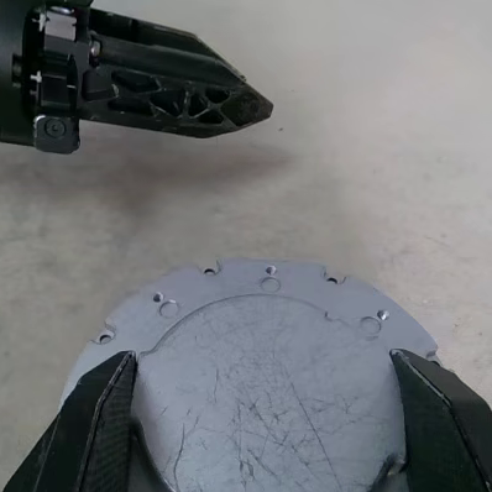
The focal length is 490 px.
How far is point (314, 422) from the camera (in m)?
0.097
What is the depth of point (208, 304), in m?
0.116
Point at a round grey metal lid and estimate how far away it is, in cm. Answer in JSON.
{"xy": [268, 407], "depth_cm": 9.9}
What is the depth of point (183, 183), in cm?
21.1
